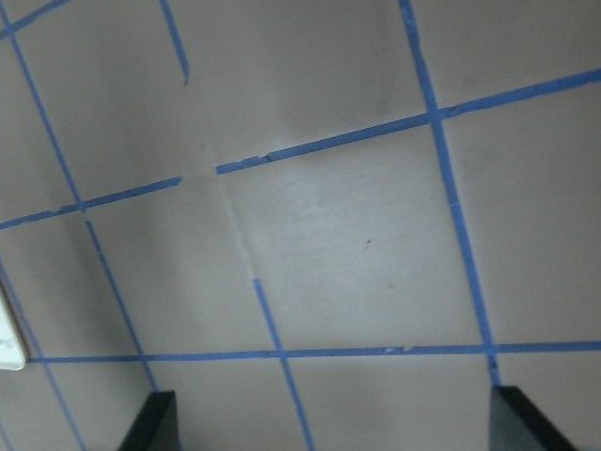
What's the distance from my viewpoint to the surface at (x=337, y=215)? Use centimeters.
53.6
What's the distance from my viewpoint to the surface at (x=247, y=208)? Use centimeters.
58.1
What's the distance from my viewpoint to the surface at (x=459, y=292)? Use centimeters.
50.9
